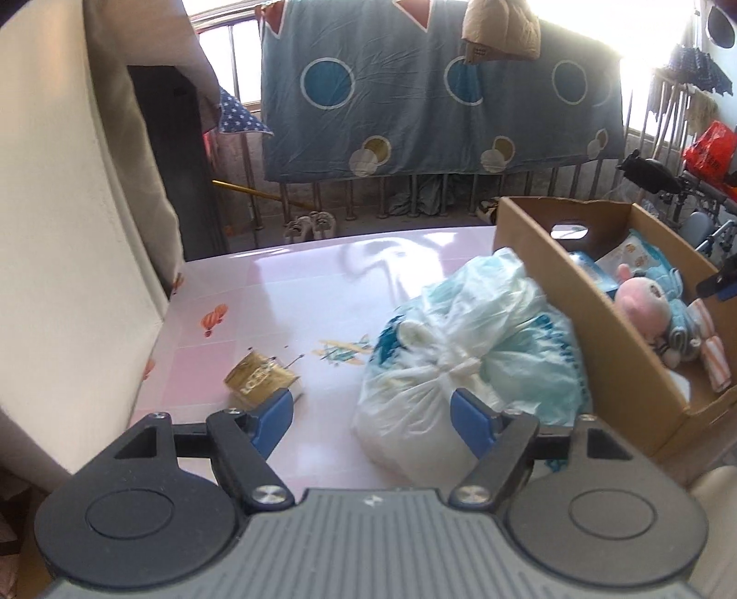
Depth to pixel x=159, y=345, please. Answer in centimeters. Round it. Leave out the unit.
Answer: 42
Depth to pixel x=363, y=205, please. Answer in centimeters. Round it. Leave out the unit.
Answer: 158
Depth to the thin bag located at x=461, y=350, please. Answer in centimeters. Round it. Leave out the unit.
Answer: 27
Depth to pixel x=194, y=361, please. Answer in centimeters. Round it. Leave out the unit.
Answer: 40
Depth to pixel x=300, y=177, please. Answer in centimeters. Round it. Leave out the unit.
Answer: 136
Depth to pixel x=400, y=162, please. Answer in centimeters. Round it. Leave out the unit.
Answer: 137
